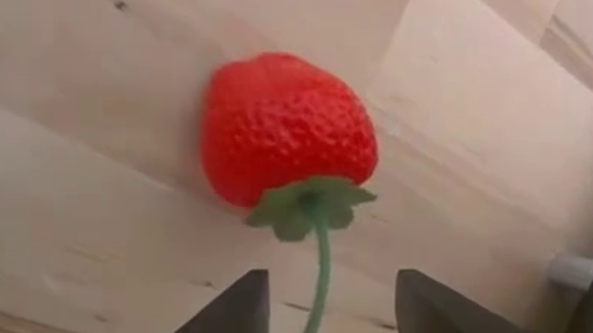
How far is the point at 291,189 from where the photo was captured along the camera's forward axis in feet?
0.344

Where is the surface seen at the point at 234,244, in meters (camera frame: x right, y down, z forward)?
(-0.017, 0.021, 0.133)

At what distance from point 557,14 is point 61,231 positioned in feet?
0.563

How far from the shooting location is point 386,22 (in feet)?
0.487

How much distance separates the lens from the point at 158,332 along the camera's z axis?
12.6 cm

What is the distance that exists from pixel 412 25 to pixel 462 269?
0.081 metres

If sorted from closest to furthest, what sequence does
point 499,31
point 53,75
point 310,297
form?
1. point 53,75
2. point 310,297
3. point 499,31

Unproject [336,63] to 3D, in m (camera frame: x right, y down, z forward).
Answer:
(0.011, -0.029, 0.143)

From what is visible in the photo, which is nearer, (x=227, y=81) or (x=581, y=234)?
(x=227, y=81)

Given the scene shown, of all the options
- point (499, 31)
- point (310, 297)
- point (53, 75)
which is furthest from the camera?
point (499, 31)

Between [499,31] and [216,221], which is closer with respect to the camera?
[216,221]

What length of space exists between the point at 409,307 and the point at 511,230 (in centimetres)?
9.3

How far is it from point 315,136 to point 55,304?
76mm

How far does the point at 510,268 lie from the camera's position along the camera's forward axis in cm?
17.0

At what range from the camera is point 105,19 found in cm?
11.9

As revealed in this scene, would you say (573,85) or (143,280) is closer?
(143,280)

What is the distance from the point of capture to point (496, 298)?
0.168m

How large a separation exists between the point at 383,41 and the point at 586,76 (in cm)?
8.6

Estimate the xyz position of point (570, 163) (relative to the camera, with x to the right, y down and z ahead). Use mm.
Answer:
(100, -1, 180)

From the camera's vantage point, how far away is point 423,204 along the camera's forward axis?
0.155m

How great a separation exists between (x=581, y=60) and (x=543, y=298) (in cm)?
8.7

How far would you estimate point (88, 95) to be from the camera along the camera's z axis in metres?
0.118

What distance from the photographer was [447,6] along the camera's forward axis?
0.156 meters
